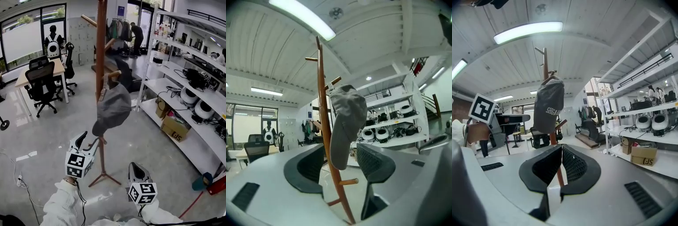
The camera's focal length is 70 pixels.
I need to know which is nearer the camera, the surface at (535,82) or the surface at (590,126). the surface at (590,126)
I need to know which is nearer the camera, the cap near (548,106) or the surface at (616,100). the cap near (548,106)
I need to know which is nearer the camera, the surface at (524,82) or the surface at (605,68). the surface at (524,82)
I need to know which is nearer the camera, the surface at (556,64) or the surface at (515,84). the surface at (556,64)
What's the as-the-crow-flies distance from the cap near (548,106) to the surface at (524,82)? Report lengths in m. 3.01 m
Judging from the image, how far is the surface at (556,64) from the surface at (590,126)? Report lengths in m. 2.13 m
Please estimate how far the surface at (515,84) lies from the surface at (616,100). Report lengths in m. 3.73 m
